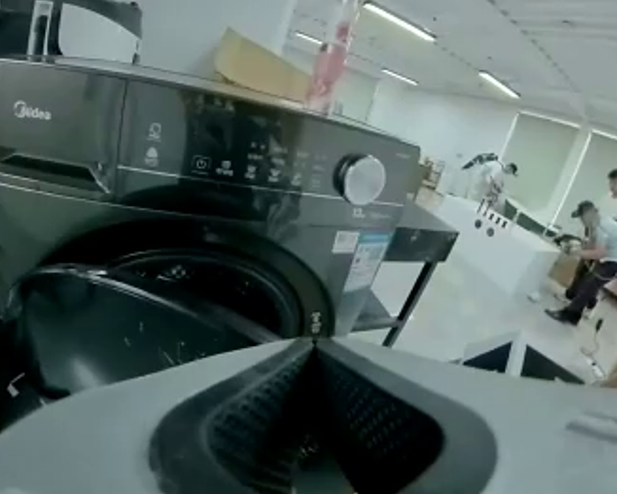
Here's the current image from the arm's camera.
Estimate depth: point 118,258.
Answer:
Approx. 31.6 cm.
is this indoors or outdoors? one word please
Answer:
indoors
Does the gap between the lens and point 458,326 exceed 300 cm? (Y/N)
Answer:
N.
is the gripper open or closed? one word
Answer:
closed
From the camera's point of view, is point 434,50 more than 720 cm away? (Y/N)
Answer:
N.
What's the camera depth reading for the machine at 182,158?
Answer:
Approx. 27.3 cm.
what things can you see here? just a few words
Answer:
washing machine, cardboard, clear bottle with pink stuff, tables, people
